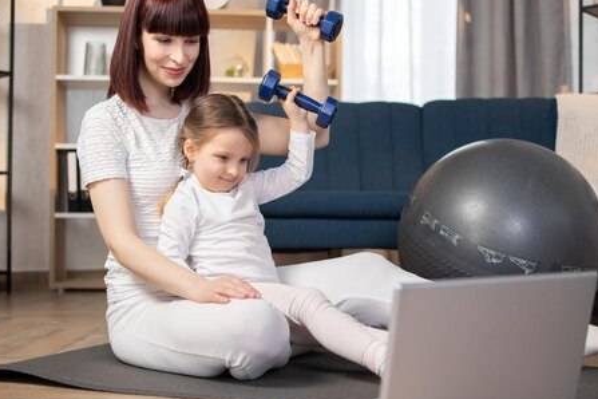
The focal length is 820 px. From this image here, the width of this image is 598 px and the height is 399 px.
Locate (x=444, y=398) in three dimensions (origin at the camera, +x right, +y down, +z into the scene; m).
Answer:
(0.18, 0.24, 1.00)

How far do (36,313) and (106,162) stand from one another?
55.5 inches

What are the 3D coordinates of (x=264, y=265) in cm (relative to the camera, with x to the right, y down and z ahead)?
(-7, 13, 164)

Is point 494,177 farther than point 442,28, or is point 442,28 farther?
point 442,28

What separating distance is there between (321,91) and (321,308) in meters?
0.51

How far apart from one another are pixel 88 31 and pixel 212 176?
287cm

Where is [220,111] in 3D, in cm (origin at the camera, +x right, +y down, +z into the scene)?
(-15, -17, 160)

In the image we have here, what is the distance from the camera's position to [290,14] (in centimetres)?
164

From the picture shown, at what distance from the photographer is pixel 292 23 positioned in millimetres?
1660

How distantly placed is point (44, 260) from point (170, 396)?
291 cm

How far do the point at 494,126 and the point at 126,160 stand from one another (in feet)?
7.09

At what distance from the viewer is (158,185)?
5.49ft

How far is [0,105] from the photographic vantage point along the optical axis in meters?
4.00

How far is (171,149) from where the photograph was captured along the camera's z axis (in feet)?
5.57

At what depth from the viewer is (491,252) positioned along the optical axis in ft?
6.06

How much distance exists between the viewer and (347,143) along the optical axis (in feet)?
11.4

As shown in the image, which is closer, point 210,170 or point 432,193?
point 210,170

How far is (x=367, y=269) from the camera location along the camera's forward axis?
1755 millimetres

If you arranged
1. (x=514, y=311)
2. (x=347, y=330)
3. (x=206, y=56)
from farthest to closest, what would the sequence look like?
1. (x=206, y=56)
2. (x=347, y=330)
3. (x=514, y=311)

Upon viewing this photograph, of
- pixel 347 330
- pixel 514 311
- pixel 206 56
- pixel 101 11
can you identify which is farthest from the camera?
pixel 101 11

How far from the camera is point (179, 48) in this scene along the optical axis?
1.63 m

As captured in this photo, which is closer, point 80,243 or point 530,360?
point 530,360

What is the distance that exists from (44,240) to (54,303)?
0.94 metres
